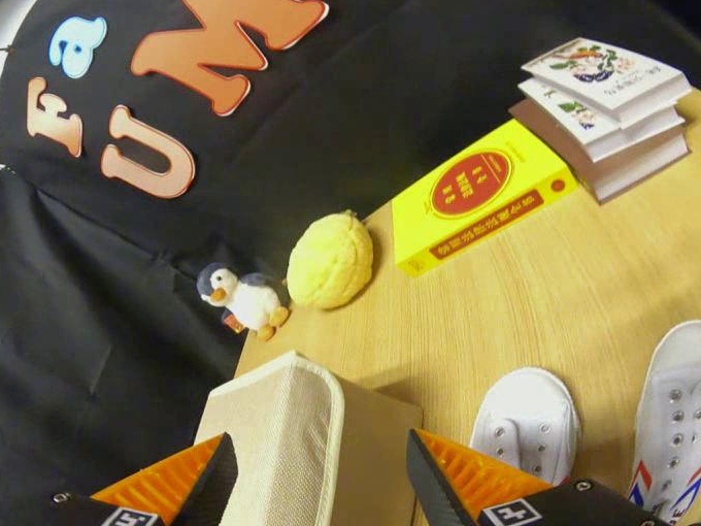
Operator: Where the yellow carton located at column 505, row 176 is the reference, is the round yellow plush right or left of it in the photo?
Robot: left
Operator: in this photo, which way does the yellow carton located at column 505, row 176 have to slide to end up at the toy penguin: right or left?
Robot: left
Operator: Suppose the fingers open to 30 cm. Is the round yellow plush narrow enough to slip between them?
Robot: Yes
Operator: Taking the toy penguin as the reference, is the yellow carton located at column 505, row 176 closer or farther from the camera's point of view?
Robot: closer
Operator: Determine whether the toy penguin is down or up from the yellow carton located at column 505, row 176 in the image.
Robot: down
